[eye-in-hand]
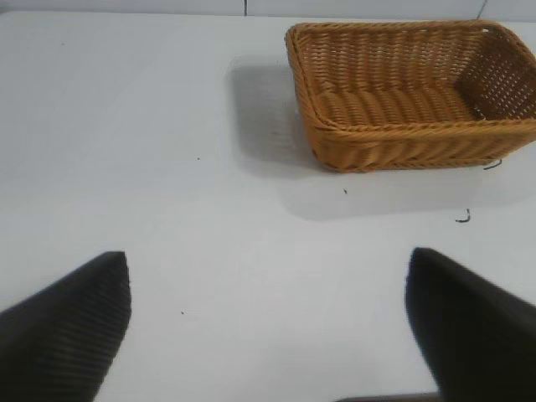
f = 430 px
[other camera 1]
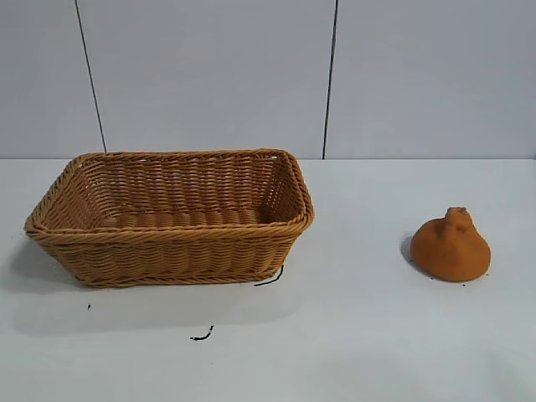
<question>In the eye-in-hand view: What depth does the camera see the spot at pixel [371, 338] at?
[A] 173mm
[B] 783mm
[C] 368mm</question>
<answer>C</answer>
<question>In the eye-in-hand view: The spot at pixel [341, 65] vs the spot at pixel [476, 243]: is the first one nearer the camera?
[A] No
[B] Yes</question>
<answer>A</answer>
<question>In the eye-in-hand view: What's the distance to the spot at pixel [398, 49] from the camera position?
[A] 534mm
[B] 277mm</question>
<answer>A</answer>
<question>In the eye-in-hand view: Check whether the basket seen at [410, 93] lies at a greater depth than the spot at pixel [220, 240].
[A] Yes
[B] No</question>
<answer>A</answer>
